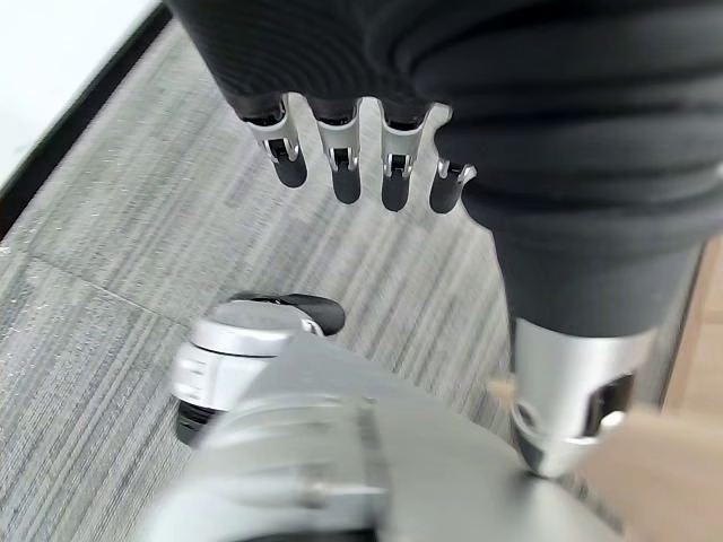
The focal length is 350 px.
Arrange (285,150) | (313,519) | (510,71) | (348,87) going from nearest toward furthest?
(510,71)
(348,87)
(313,519)
(285,150)

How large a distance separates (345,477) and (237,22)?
11.3 cm

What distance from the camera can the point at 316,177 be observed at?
0.622 meters

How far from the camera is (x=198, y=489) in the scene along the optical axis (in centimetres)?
11.6

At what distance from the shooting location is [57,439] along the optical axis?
1.651ft

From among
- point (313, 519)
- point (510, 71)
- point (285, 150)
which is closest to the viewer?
point (510, 71)

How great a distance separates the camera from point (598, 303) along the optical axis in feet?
0.199

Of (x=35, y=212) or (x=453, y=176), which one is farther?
(x=35, y=212)

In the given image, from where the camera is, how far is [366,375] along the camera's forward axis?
0.177m

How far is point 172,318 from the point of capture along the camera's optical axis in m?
0.550

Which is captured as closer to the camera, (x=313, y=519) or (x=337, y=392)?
(x=313, y=519)

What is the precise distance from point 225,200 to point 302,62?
571 mm

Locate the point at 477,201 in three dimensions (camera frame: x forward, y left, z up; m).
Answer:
(0.065, -0.020, 0.016)

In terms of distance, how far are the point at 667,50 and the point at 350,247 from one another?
0.583 m

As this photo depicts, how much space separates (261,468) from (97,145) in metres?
0.653

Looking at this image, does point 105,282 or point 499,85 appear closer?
point 499,85

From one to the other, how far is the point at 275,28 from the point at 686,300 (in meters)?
0.996

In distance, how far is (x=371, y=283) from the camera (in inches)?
24.38

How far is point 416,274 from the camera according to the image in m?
0.638

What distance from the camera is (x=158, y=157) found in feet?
1.878

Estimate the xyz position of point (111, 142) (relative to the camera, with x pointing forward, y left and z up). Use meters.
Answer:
(0.561, 0.406, 0.232)

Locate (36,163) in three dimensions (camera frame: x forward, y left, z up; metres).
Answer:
(0.517, 0.485, 0.185)

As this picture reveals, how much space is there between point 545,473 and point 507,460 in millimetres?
25
